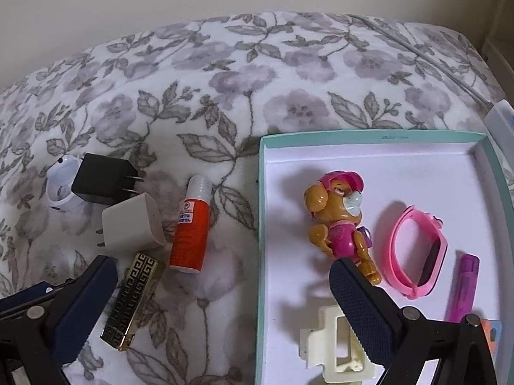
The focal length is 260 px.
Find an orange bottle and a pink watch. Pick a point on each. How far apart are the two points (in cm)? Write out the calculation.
Orange bottle: pixel (189, 247), depth: about 17.3 cm
Pink watch: pixel (429, 224), depth: about 14.3 cm
Difference in the image plane: about 17.6 cm
Depth difference = 17.3 - 14.3 = 3.0 cm
Straight-line distance = sqrt(difference in the image plane^2 + depth difference^2) = sqrt(17.6^2 + 3.0^2) = 17.9 cm
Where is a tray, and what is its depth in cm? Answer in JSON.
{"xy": [436, 167], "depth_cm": 17.2}
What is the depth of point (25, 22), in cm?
34.4
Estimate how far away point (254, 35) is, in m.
0.301
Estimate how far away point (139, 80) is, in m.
0.303
